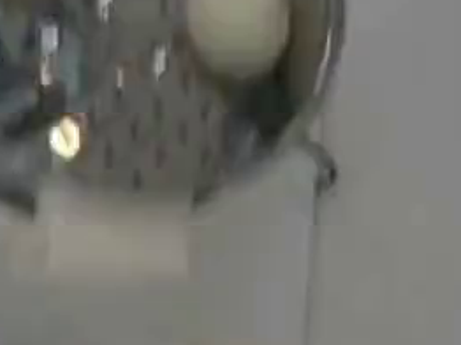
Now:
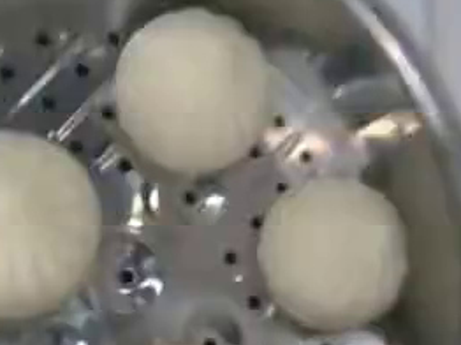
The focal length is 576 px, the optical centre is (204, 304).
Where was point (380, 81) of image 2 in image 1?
out of view
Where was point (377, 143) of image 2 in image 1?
out of view
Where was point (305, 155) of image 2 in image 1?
out of view
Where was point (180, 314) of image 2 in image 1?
[125, 35]
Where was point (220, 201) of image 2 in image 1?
out of view
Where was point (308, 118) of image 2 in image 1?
out of view
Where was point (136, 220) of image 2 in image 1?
out of view
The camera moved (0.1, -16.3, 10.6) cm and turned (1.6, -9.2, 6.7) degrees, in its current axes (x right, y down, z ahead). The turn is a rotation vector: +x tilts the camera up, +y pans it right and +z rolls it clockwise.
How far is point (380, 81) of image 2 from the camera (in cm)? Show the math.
Match in image 1: out of view, so can't triangulate
Depth by eye: about 26.7 cm
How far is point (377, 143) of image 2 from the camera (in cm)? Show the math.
Match in image 1: out of view, so can't triangulate
Depth by eye: about 28.2 cm
